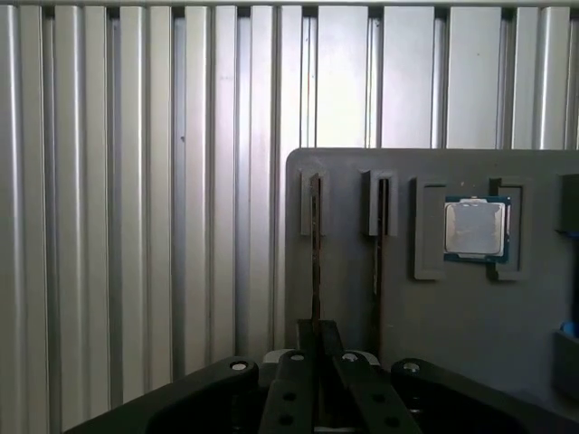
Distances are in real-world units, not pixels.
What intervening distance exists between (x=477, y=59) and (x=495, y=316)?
15.3 centimetres

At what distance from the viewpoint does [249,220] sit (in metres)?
0.217

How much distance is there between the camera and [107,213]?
0.218 metres

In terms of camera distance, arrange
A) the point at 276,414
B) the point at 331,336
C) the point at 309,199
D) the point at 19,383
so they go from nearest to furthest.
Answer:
the point at 276,414, the point at 331,336, the point at 309,199, the point at 19,383

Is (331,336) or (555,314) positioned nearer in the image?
(331,336)

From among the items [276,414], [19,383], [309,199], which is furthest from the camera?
[19,383]

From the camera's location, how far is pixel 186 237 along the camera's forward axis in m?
0.217

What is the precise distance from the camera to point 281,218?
0.215 metres

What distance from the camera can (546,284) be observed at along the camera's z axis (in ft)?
0.685

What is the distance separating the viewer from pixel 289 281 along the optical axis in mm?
214

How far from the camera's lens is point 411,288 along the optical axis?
8.31 inches

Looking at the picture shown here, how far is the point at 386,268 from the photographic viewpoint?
211 mm

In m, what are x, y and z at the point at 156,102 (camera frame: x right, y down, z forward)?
(-0.081, -0.071, 0.214)

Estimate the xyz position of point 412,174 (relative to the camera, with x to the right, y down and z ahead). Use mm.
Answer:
(71, -27, 207)

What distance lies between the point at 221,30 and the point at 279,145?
0.252 feet

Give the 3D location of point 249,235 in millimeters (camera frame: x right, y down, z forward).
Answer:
(-25, 9, 217)

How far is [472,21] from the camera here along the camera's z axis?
0.685 ft

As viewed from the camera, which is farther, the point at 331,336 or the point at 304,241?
the point at 304,241

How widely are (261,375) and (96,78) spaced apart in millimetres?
202

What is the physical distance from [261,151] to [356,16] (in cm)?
9.7

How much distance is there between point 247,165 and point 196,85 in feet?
0.187

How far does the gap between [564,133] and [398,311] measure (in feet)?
0.476
